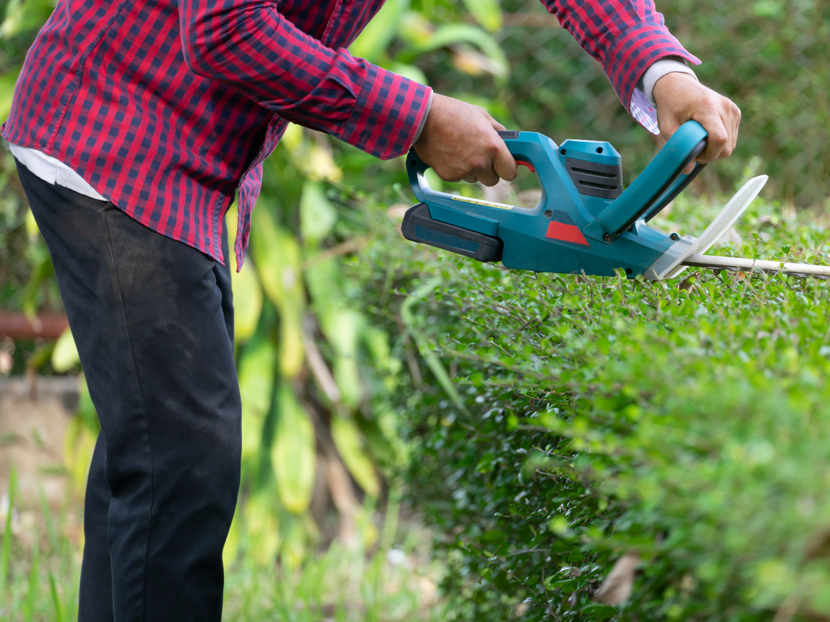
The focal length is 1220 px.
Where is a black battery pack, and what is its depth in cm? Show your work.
Pixel: (450, 236)
Endpoints: (402, 218), (503, 255)
Size in pixels = sqrt((503 - 402)**2 + (255 - 218)**2) = 108 px
Actual size ~ 12.3 cm
Distance = focal length * actual size / size in pixels = 1220 * 12.3 / 108 = 138.9 cm
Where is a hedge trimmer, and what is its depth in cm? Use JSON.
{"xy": [605, 219], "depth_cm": 129.0}
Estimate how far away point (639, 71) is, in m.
1.374
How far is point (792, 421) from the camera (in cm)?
82.4
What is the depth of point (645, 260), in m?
1.296
